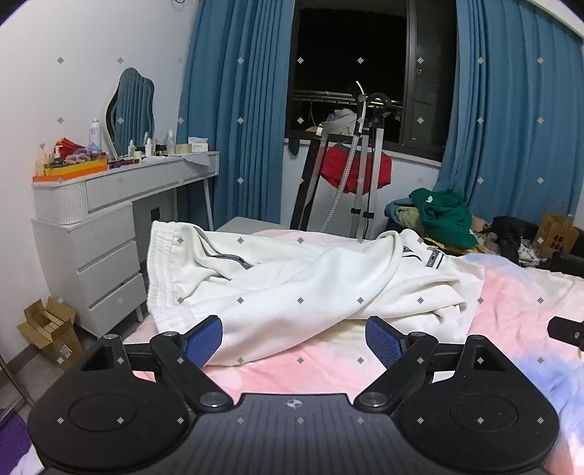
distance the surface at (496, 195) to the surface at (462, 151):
0.41 m.
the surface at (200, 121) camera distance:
1.92 m.
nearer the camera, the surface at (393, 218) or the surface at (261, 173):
The surface at (393, 218).
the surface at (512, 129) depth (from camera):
1.28 m.
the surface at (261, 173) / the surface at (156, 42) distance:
1.38 m.
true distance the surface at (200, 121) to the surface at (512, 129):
2.39 m.
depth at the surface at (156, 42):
1.33 m.
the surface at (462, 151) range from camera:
1.46 m.
